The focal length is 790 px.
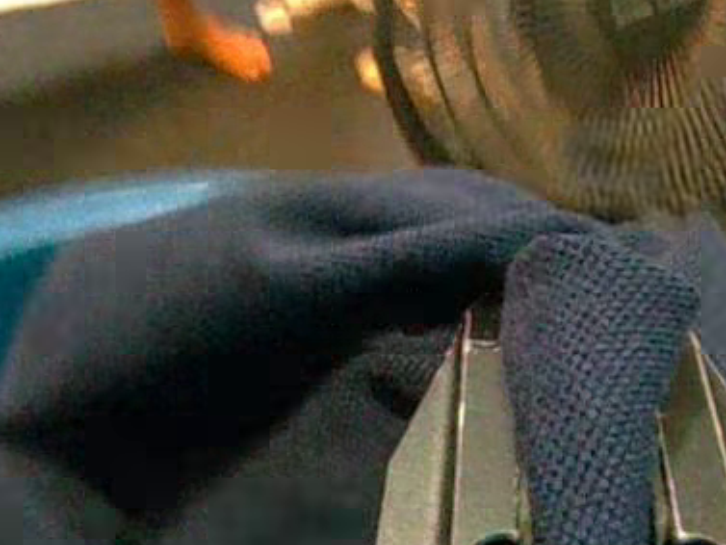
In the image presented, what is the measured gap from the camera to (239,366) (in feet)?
0.39

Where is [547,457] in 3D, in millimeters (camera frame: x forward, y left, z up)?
(66, -16, -16)

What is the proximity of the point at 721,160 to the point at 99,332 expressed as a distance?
17.01 inches

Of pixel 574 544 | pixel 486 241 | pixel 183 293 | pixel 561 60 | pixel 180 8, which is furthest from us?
pixel 180 8

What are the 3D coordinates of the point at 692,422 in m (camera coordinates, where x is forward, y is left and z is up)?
(0.070, -0.030, -0.014)

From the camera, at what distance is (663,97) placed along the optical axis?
443mm

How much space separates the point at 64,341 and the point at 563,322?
9.3 cm

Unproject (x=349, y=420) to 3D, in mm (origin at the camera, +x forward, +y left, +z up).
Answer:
(121, 2, -22)

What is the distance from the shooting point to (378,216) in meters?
0.11

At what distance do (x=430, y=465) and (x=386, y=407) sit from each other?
4.8 centimetres

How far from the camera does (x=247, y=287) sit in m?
0.11

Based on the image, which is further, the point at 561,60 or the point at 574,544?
the point at 561,60

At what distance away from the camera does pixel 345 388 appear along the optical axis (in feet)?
0.39

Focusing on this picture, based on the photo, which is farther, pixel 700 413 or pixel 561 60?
pixel 561 60

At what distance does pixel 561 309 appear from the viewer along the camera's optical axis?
7.2cm

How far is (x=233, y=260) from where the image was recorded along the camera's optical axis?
111 millimetres

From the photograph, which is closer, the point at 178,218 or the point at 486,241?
the point at 486,241

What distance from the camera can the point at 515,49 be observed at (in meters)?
0.43

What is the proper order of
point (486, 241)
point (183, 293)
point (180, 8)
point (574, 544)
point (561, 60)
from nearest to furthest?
point (574, 544)
point (486, 241)
point (183, 293)
point (561, 60)
point (180, 8)

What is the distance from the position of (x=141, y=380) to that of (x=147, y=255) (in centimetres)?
2.0

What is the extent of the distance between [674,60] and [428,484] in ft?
1.42

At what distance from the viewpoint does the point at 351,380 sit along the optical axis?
0.12 m
